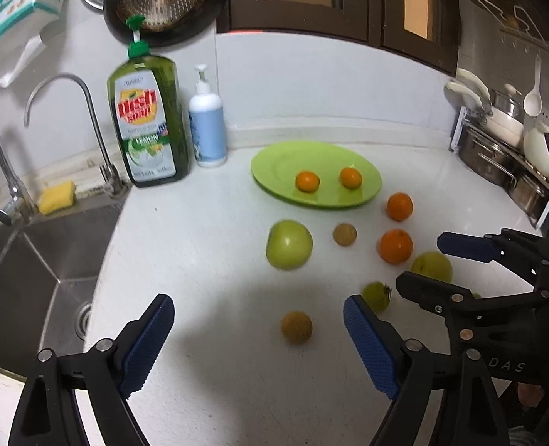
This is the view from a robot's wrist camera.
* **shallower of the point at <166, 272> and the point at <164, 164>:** point at <166, 272>
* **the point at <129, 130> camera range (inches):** 11
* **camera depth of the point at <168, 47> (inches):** 12
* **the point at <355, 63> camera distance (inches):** 16
